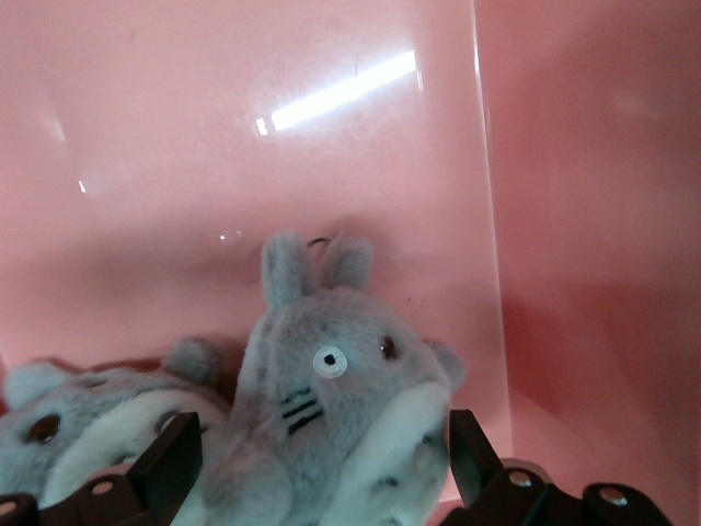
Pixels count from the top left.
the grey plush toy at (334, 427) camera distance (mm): 126
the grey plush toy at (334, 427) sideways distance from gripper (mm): right: 5
